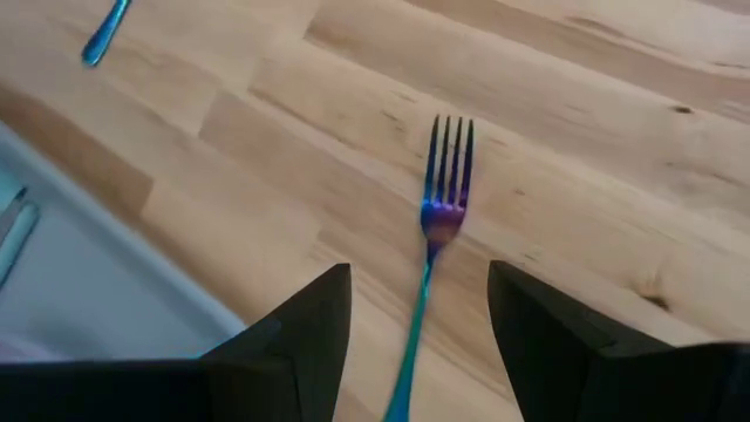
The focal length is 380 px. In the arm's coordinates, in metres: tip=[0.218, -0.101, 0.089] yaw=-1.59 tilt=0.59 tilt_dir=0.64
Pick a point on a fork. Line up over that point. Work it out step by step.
Fork: at (443, 210)
Where the gripper would land: (474, 264)
Error right in the image ≈ -0.015 m
Error up in the image ≈ 0.030 m
Image right, in the arm's axes = (cos(yaw), sin(yaw)) = (cos(-1.59), sin(-1.59)) = (-0.019, -1.000)
Image up, in the arm's axes = (-sin(yaw), cos(yaw)) = (1.000, -0.019)
Move = error right * image right + error up * image up = -0.015 * (-0.019, -1.000) + 0.030 * (1.000, -0.019) = (0.030, 0.014) m
Target = tip + move = (0.218, -0.101) + (0.030, 0.014) = (0.248, -0.087) m
Distance to move = sqrt(0.030^2 + 0.014^2) = 0.033 m
Lined up already (within 0.02 m)? 0.033 >= 0.02, so no
